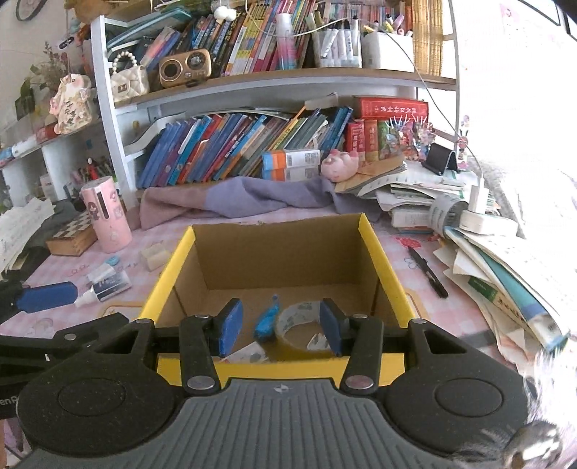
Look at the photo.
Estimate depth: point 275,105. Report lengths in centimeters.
80.2cm
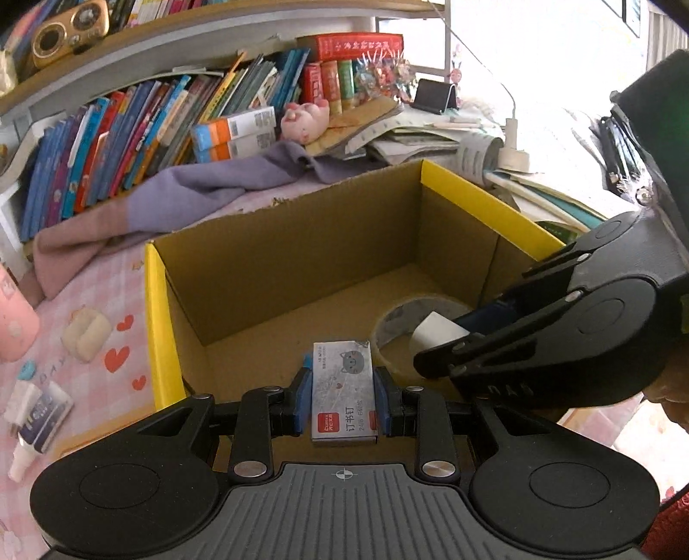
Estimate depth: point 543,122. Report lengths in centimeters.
88.8cm
